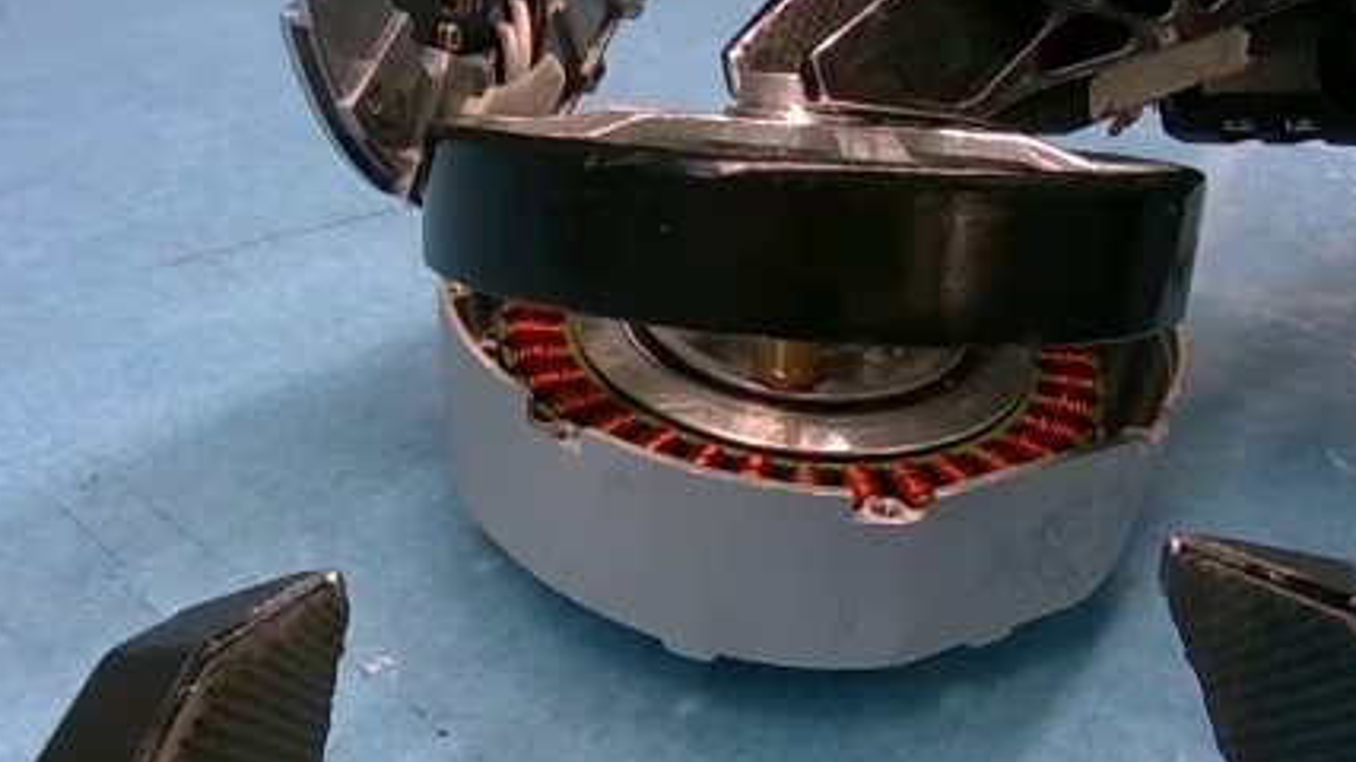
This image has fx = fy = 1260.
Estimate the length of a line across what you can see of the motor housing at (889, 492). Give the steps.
True size ≈ 8.0 cm
Edges: (454, 467), (1142, 507)
Size in the image = √((1142 - 454)² + (507 - 467)²) = 689 px
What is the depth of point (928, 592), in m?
0.130
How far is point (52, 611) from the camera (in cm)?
14.8
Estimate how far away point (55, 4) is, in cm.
32.6
